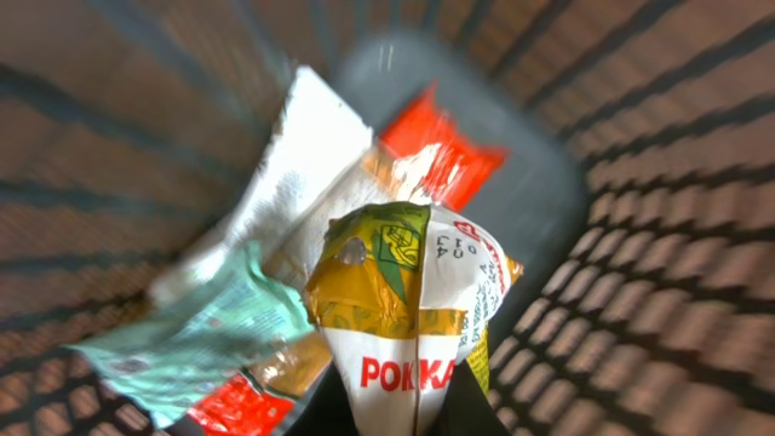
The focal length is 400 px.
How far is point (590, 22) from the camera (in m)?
0.21
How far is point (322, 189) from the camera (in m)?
0.29
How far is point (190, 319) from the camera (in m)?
0.23
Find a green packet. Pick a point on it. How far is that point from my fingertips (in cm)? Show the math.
Where the fingertips would meet: pixel (384, 358), depth: about 9.5 cm
Green packet: pixel (167, 356), depth: about 23.6 cm
Forward = object depth - fingertip depth = 23.6 - 9.5 = 14.1 cm
Right of the fingertips: about -13.3 cm
Down from the fingertips: about 5.0 cm
Straight-line distance = sqrt(forward^2 + right^2 + down^2) = sqrt(14.1^2 + (-13.3)^2 + 5.0^2) = 20.0 cm
